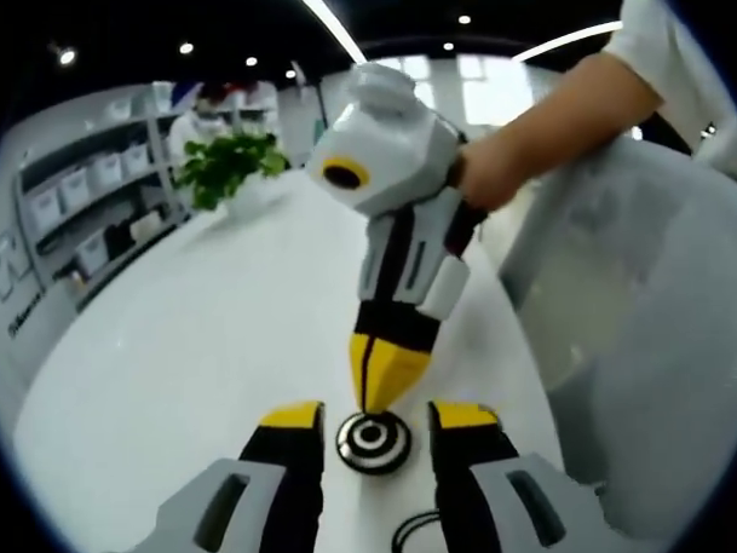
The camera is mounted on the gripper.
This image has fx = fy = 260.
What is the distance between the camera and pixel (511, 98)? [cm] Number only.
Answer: 344.6
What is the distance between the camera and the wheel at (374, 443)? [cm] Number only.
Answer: 12.6
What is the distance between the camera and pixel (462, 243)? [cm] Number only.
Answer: 13.1
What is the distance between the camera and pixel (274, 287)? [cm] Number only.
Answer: 33.5
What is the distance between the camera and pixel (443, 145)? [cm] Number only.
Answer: 12.5
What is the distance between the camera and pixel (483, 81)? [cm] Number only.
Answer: 342.1
